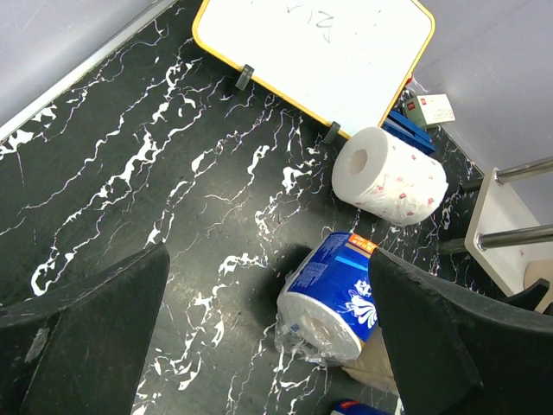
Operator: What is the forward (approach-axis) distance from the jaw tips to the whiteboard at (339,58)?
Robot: 0.372 meters
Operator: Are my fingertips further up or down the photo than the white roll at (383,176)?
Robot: down
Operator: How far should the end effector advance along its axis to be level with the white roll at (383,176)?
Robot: 0.219 meters
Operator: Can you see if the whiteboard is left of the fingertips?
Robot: no
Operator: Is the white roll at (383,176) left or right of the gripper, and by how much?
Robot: right by 0.139 meters
